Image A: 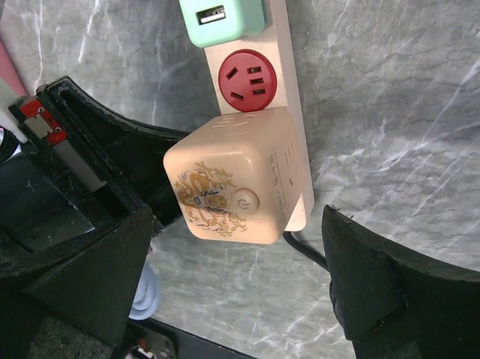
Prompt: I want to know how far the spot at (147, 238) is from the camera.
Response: 144 millimeters

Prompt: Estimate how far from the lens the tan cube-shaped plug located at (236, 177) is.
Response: 133 millimeters

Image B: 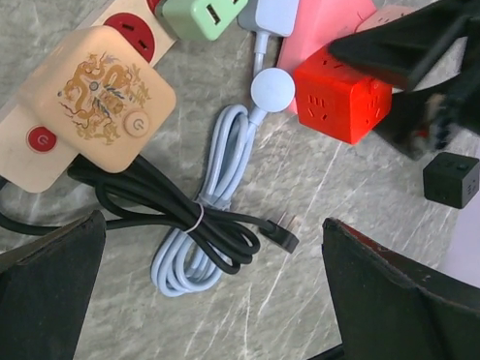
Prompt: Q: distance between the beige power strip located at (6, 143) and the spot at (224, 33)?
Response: 189 millimeters

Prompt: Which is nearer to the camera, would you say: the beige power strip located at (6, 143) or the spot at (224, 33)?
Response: the beige power strip located at (6, 143)

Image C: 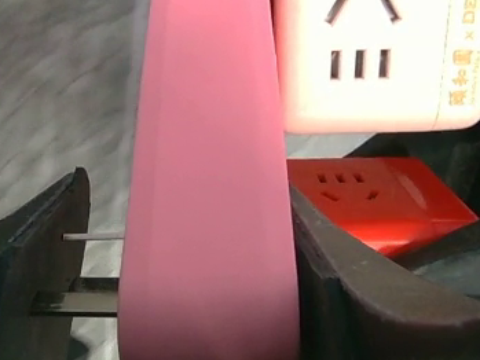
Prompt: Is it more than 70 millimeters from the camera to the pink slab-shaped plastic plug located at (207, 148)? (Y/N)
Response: Y

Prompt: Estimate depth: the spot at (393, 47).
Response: 137 millimeters

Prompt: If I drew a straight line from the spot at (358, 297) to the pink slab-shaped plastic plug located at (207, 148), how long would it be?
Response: 45 millimeters

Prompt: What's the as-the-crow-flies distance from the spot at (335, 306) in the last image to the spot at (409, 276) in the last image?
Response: 16 millimeters

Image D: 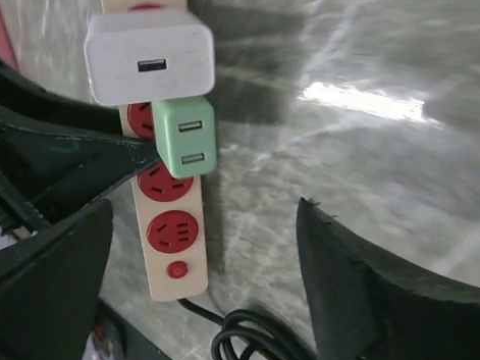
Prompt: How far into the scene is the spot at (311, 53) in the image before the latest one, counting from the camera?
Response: 136 millimeters

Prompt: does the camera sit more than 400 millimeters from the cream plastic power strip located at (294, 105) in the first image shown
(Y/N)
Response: N

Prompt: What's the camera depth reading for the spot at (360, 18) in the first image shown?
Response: 163 millimeters

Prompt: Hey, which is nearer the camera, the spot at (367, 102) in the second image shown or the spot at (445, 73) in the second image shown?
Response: the spot at (367, 102) in the second image shown

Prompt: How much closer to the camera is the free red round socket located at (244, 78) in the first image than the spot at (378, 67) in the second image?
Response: 88 millimeters

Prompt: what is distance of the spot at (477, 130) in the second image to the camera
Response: 279 millimeters

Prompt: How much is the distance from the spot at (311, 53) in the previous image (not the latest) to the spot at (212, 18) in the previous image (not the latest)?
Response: 28 millimeters

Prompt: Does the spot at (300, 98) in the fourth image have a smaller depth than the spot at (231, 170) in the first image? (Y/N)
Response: N

